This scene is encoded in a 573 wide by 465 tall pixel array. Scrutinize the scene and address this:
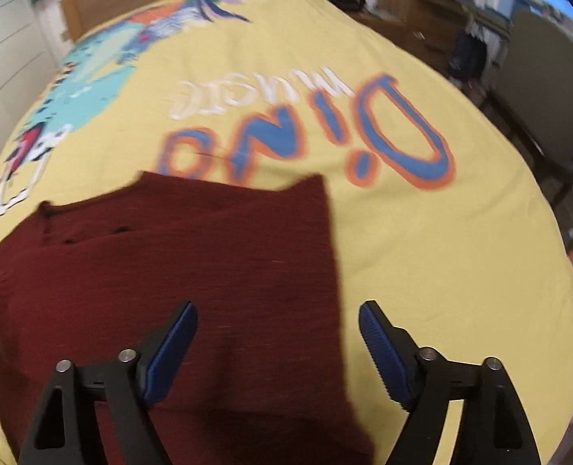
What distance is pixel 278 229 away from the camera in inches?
7.13

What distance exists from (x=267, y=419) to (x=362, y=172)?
0.223 m

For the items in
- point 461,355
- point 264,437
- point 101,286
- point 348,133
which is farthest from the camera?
point 348,133

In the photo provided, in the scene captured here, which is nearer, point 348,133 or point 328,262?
point 328,262

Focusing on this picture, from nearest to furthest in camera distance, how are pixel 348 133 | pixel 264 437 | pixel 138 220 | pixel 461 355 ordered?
pixel 264 437, pixel 461 355, pixel 138 220, pixel 348 133

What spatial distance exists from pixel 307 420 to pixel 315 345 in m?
0.055

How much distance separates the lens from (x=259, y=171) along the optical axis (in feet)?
0.764

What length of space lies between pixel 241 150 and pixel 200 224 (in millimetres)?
99

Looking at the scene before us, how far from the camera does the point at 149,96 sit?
335 millimetres

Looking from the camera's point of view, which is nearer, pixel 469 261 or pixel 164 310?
pixel 164 310

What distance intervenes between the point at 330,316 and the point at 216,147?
206 millimetres

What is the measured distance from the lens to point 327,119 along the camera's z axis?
277 mm

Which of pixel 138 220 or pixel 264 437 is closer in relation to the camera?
pixel 264 437

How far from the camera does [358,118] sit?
0.920 ft

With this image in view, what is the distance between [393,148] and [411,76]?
0.261 metres

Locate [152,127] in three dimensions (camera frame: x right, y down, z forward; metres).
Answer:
(-0.183, -0.146, 0.284)

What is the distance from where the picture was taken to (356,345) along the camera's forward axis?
0.164 m

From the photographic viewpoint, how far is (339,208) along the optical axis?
21.4cm

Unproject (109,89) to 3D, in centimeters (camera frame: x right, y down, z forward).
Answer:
(-40.2, -33.3, 39.0)

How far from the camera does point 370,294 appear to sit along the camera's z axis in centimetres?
18.2

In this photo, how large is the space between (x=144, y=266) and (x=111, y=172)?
0.521ft

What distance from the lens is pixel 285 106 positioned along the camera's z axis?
0.958ft

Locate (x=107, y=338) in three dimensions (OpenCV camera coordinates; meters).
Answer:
(-0.149, 0.088, 0.154)
